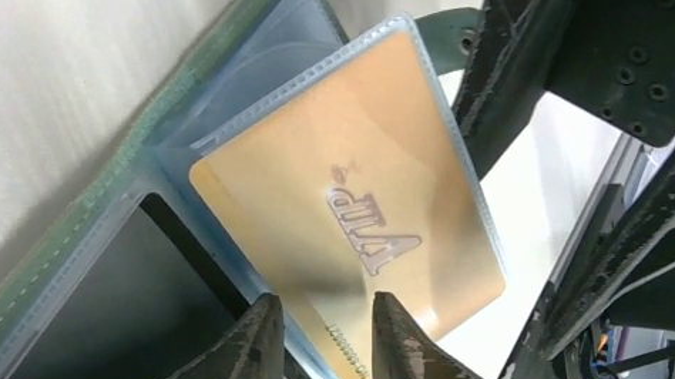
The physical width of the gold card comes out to 5.4 centimeters.
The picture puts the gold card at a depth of 13.6 centimeters.
